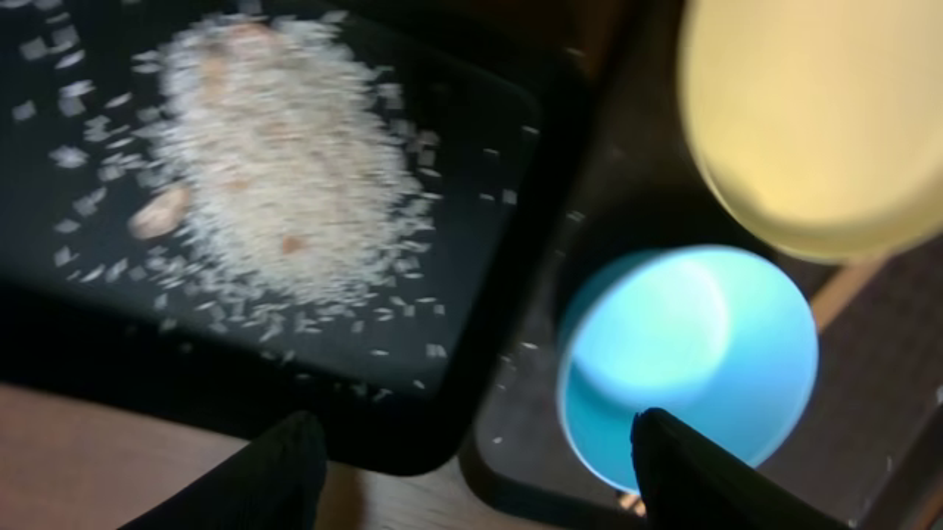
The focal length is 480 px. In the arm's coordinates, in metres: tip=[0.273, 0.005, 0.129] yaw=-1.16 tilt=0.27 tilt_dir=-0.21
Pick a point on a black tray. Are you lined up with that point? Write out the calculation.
Black tray: pixel (86, 348)
Where the gripper would land: (428, 269)
Error right in the picture ≈ -0.150 m
Error up in the picture ≈ -0.029 m
Picture right, in the arm's axes = (cos(yaw), sin(yaw)) = (cos(-1.16), sin(-1.16)) = (0.399, -0.917)
Picture up, in the arm's axes = (-sin(yaw), cos(yaw)) = (0.917, 0.399)
Move = error right × picture right + error up × picture up = -0.150 × (0.399, -0.917) + (-0.029) × (0.917, 0.399) = (-0.086, 0.126) m
Goal = tip + move = (0.273, 0.005) + (-0.086, 0.126) = (0.187, 0.131) m
Distance to move = √((-0.086)² + 0.126²) = 0.153 m
Lined up (within 0.02 m)? 0.153 ≥ 0.02, so no
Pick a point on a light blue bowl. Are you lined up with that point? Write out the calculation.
Light blue bowl: pixel (688, 339)
Where the gripper would land: (428, 269)
Error right in the picture ≈ 0.136 m
Error up in the picture ≈ -0.042 m
Picture right, in the arm's axes = (cos(yaw), sin(yaw)) = (cos(-1.16), sin(-1.16)) = (0.399, -0.917)
Picture up, in the arm's axes = (-sin(yaw), cos(yaw)) = (0.917, 0.399)
Move = error right × picture right + error up × picture up = 0.136 × (0.399, -0.917) + (-0.042) × (0.917, 0.399) = (0.016, -0.141) m
Goal = tip + move = (0.273, 0.005) + (0.016, -0.141) = (0.289, -0.136) m
Distance to move = √(0.016² + (-0.141)²) = 0.142 m
Lined up (within 0.02 m)? 0.142 ≥ 0.02, so no
